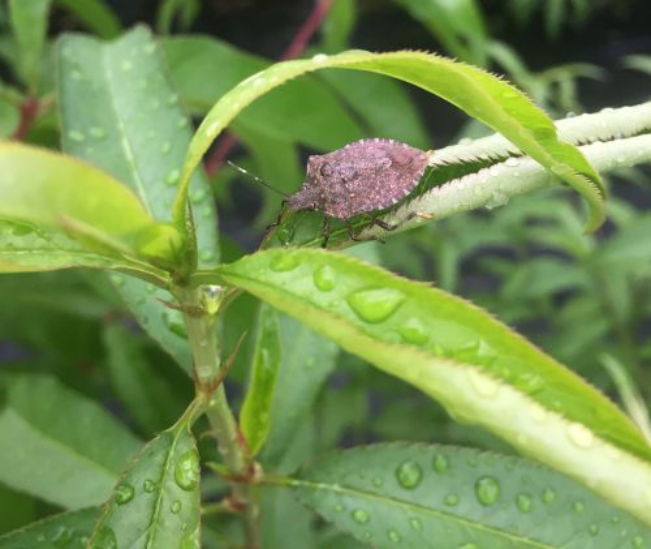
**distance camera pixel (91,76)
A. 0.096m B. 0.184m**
B. 0.184m

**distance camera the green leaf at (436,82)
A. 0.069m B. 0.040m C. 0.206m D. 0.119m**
D. 0.119m

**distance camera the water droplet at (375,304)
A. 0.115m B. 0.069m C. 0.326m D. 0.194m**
A. 0.115m

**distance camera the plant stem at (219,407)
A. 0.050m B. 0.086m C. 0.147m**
C. 0.147m

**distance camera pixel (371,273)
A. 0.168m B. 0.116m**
B. 0.116m

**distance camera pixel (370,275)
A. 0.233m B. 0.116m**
B. 0.116m

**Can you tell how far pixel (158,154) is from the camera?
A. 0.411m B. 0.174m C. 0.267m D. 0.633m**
B. 0.174m

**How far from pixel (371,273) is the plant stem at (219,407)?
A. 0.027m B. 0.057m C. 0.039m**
C. 0.039m

